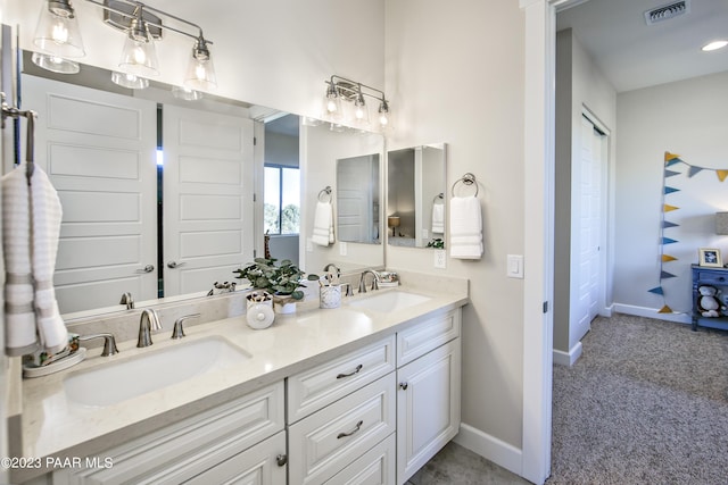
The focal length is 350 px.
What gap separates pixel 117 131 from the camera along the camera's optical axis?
1284 mm

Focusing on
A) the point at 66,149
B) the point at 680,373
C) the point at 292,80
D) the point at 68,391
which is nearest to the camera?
the point at 68,391

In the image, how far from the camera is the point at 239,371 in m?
1.04

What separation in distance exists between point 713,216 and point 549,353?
12.3 ft

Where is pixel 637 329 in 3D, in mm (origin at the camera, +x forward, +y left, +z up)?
(3928, -3055, -978)

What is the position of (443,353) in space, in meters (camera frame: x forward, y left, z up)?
(1.82, -0.41, -0.58)

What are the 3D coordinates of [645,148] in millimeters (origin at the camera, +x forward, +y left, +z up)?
(4277, -3423, 1148)

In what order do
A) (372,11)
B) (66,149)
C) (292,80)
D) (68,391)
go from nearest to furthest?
(68,391) < (66,149) < (292,80) < (372,11)

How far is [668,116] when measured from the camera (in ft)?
13.5

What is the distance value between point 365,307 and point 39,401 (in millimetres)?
1393

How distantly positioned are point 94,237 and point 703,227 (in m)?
5.50

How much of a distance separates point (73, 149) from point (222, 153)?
528mm

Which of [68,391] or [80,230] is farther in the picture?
[80,230]

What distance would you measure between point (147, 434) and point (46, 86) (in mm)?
1141

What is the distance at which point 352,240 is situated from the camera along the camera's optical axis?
2264mm

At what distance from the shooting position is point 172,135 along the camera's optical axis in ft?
4.69

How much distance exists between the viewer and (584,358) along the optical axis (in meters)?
3.20

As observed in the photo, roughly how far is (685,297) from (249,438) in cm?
509

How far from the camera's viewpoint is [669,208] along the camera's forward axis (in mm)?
4145

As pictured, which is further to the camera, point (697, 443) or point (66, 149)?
point (697, 443)

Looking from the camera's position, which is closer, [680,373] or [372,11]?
[372,11]

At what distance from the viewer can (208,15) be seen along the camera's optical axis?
150 cm

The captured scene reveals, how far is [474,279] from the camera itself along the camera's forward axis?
6.35 feet
